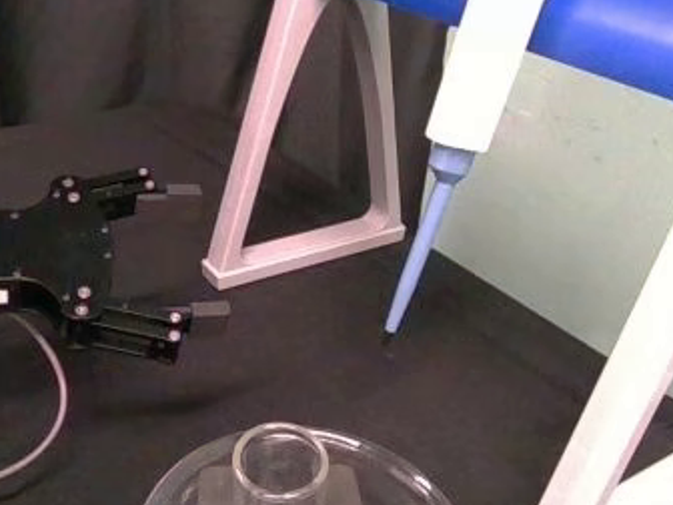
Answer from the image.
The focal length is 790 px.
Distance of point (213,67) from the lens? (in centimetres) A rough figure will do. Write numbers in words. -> Eighty-five centimetres.
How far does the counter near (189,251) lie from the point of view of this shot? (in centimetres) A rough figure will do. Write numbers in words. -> Fifty-seven centimetres.
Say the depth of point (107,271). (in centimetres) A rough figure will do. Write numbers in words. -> Thirty-five centimetres.
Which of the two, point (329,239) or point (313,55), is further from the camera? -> Point (313,55).
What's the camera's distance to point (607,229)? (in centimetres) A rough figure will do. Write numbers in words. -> Eighty-five centimetres.
